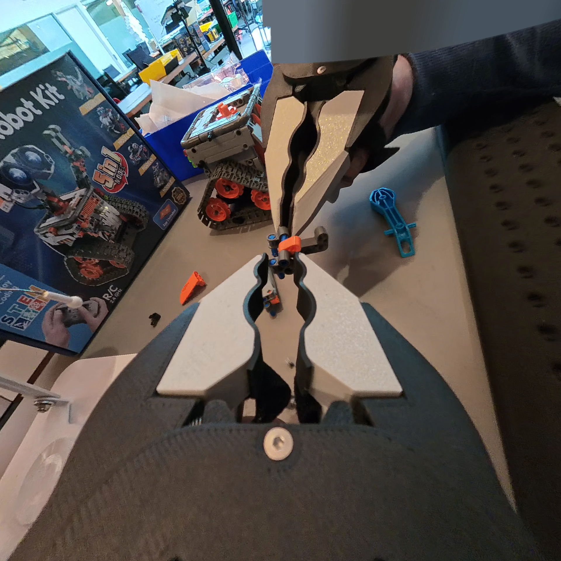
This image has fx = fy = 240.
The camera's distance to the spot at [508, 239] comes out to 17.2 centimetres.
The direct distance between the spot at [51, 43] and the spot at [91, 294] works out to 729.2 centimetres.
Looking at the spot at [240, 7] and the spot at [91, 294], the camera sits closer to the spot at [91, 294].
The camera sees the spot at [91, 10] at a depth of 445.6 centimetres.
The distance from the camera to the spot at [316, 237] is 15.0 centimetres.
